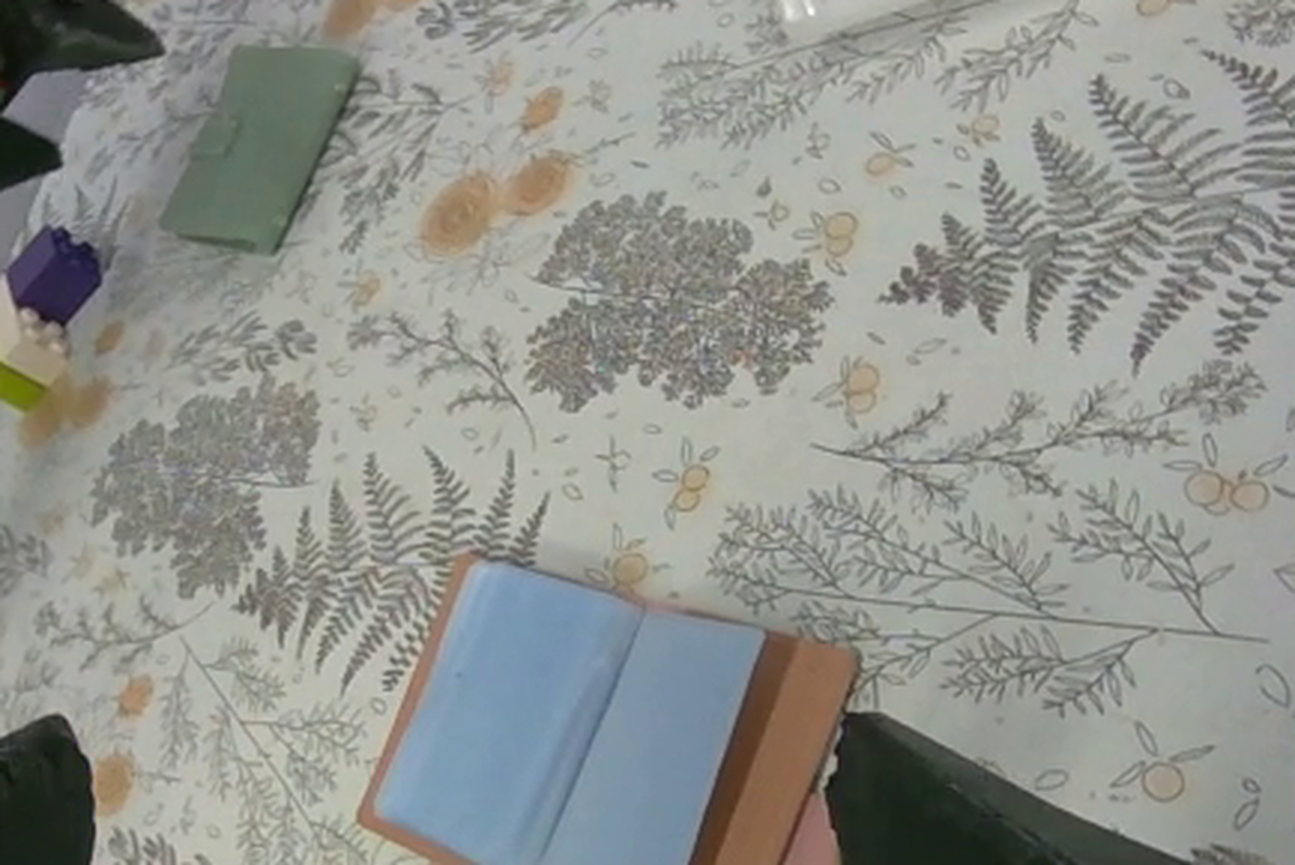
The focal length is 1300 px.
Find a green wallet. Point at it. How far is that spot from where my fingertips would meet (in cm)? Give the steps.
Where the fingertips would meet: at (459, 740), depth ≈ 14.9 cm
Green wallet: at (282, 94), depth ≈ 63.1 cm
Ahead = object depth − fingertip depth = 63.1 − 14.9 = 48.2 cm
Right of the fingertips ≈ -8.9 cm
Down from the fingertips ≈ -25.6 cm
Straight-line distance = √(ahead² + right² + down²) = √(48.2² + (-8.9)² + (-25.6)²) = 55.3 cm
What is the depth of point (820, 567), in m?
0.387
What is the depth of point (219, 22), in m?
0.732
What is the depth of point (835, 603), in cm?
38.1
